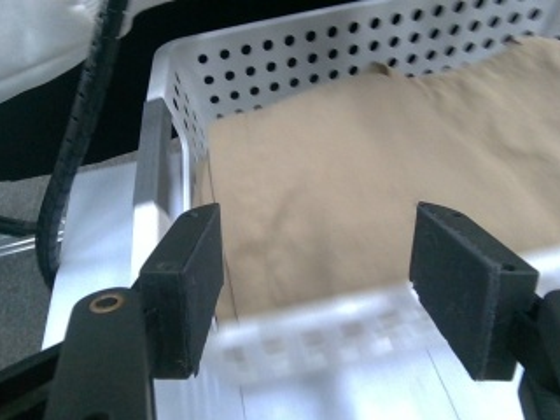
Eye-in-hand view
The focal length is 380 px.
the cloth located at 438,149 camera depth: 9.0 inches
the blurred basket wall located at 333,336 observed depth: 5.2 inches
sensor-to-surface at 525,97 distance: 9.1 inches
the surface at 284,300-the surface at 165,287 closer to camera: The surface at 165,287
